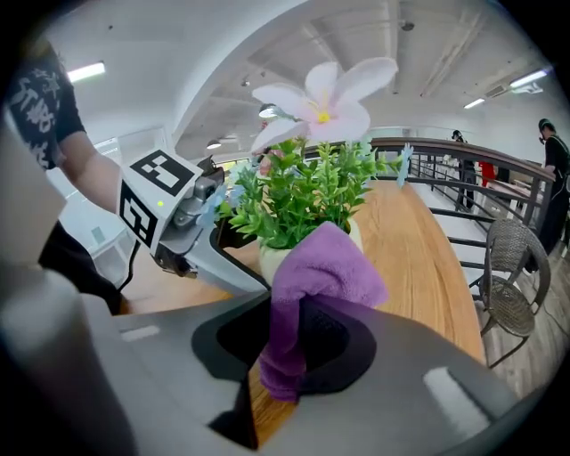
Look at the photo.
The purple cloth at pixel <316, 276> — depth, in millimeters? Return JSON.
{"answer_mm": 97}
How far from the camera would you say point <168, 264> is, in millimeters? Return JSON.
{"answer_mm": 111}
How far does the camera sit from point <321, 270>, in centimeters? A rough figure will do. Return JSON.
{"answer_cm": 10}
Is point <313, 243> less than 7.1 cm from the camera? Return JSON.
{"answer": false}
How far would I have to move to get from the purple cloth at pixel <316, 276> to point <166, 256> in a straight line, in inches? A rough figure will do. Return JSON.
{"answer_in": 6}
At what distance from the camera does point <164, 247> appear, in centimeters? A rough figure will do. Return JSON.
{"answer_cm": 10}
